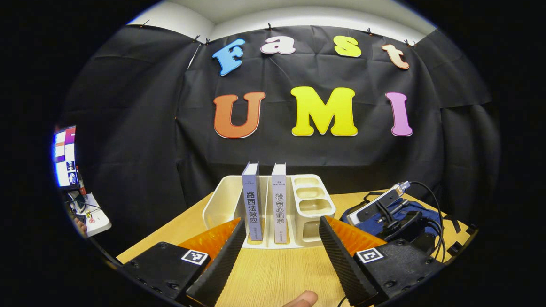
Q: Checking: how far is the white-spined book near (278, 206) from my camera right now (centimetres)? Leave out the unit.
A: 33.8
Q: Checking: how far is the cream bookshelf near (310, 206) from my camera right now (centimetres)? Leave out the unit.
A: 38.9
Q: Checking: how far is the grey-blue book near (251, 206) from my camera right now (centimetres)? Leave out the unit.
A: 32.9
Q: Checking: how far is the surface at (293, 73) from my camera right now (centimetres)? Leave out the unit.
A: 71.1
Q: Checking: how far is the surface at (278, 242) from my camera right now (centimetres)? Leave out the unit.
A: 34.9
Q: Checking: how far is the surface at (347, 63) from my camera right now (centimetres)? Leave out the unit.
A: 63.1
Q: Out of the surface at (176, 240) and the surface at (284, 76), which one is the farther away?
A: surface at (284, 76)
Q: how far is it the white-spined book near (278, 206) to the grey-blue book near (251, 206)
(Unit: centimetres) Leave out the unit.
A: 6.6
